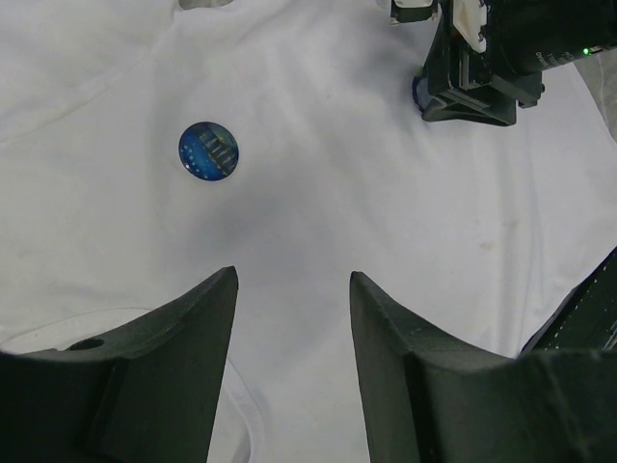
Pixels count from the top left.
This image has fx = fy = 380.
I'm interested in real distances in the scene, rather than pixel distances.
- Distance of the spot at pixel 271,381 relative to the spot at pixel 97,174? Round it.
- Approximately 20cm.
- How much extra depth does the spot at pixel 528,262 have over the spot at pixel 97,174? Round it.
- Approximately 12cm.
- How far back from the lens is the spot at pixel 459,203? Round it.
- Approximately 36cm.
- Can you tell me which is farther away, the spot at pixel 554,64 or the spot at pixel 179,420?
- The spot at pixel 554,64.
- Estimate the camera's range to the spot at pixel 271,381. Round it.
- Approximately 29cm.
